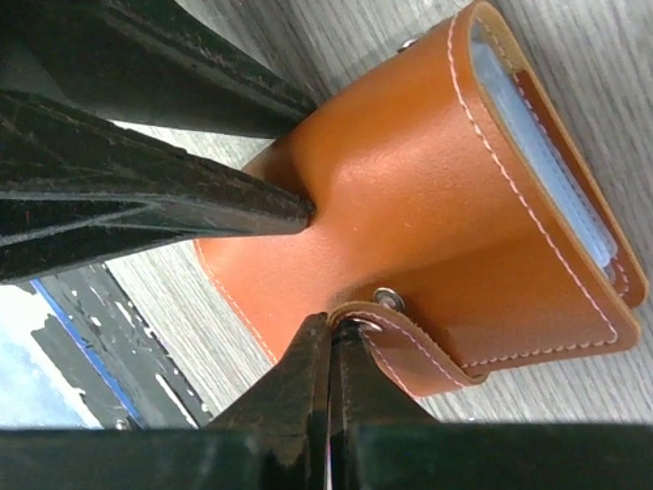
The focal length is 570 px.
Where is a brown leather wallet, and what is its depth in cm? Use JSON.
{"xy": [444, 227], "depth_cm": 11.6}
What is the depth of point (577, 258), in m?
0.103
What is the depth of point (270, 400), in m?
0.090
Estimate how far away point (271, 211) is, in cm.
12.6
